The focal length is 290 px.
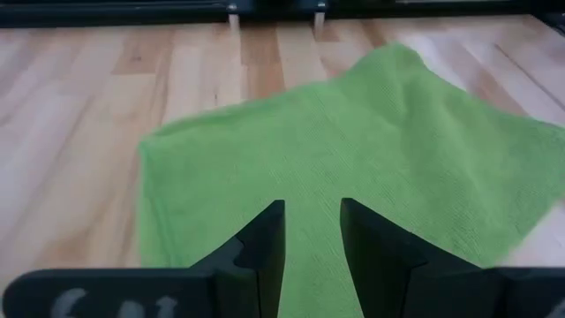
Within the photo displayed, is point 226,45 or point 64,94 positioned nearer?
point 64,94

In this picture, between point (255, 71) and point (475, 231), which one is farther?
point (255, 71)

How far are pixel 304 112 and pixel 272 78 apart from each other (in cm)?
6.1

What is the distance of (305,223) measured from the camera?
0.604 feet

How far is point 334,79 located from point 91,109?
0.745 feet

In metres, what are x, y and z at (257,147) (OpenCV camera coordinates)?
(-0.022, -0.011, 0.225)

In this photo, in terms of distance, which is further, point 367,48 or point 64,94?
point 367,48

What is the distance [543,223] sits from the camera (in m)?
0.189

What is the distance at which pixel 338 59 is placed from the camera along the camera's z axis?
0.313 meters

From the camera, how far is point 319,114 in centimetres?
25.0

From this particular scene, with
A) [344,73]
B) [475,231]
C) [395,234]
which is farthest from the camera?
[344,73]

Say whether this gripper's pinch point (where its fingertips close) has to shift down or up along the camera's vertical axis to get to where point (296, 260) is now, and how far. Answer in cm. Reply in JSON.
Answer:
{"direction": "down", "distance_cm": 3.9}

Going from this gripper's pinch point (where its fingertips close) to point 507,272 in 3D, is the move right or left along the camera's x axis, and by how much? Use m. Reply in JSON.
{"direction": "right", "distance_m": 0.018}

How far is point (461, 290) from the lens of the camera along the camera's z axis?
0.043m

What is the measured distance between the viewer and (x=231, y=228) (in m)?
0.181

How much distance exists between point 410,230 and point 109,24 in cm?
40.3

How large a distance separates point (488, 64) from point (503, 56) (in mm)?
30

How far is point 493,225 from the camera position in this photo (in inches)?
7.33

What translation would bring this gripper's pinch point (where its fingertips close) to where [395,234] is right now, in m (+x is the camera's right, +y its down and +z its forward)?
(0.018, 0.000, -0.036)

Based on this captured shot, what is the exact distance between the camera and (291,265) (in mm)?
167

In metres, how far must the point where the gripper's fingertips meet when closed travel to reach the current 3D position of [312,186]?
0.093

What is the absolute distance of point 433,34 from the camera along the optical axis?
1.173ft

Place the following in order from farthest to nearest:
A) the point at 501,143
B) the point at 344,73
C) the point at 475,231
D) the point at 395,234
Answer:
the point at 344,73
the point at 501,143
the point at 475,231
the point at 395,234

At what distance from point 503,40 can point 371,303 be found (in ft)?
1.371

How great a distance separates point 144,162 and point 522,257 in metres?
0.261

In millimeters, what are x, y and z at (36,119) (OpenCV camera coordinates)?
(-211, -36, 240)

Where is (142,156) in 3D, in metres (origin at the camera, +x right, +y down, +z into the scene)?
(-0.109, -0.004, 0.217)
